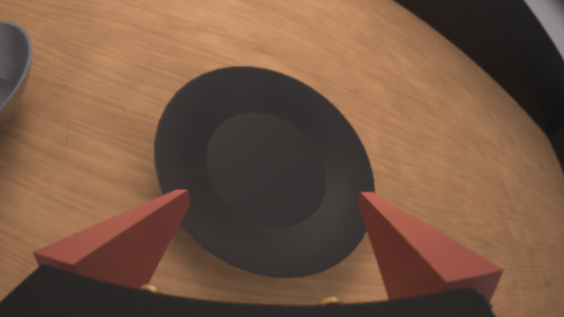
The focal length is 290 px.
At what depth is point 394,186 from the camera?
0.954 feet

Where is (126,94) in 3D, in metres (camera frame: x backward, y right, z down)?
(-0.210, -0.130, -0.052)

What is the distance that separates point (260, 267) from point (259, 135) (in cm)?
11.5

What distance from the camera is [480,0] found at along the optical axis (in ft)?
2.066

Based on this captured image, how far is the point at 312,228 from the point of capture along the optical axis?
21.5cm

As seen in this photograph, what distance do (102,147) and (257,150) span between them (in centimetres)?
12.4

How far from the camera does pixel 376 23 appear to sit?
0.520 m

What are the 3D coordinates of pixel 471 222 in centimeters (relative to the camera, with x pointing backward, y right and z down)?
(-32.8, 26.1, 9.1)

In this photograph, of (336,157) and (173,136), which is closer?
(173,136)

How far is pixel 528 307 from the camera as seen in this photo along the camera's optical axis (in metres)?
0.303

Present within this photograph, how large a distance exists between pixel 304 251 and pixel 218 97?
14.2 cm

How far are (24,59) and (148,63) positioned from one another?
117mm

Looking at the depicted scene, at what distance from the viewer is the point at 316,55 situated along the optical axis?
353 mm

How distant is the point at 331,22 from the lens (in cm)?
42.7

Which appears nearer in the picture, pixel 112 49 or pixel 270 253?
pixel 270 253

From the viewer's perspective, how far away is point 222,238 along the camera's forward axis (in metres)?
0.173
